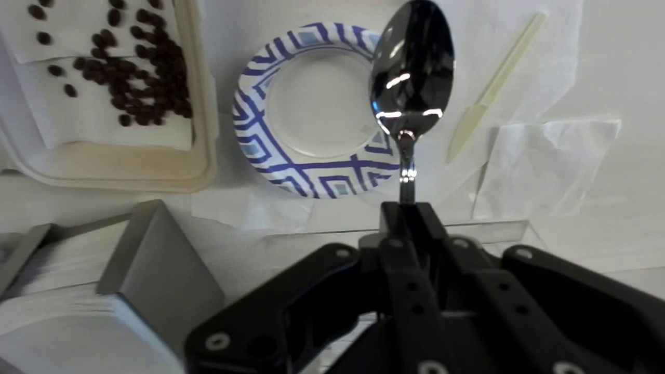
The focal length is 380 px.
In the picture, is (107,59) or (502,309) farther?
(107,59)

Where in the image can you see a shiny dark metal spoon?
(412, 67)

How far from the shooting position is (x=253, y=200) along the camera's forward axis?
0.387m

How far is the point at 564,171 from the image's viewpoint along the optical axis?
1.288ft

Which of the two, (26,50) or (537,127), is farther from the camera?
(537,127)

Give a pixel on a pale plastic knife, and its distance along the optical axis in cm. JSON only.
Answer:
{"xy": [489, 96], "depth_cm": 33.7}

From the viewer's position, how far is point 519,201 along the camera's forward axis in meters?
0.413

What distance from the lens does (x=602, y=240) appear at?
1.525 ft

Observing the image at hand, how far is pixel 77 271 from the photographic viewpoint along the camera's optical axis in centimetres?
32.2

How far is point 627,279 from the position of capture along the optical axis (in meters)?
0.523

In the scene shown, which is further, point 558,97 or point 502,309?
point 558,97

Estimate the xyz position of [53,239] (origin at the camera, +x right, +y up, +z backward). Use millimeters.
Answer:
(-284, -51, -385)

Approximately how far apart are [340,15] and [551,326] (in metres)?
0.267

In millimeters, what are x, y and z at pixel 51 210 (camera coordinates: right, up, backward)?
(-283, -22, -379)

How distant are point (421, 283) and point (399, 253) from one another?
23 mm

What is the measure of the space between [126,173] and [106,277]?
0.088 metres

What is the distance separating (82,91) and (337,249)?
29.4cm

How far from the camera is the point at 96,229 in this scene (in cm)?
37.8

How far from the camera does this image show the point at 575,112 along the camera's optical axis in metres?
0.354
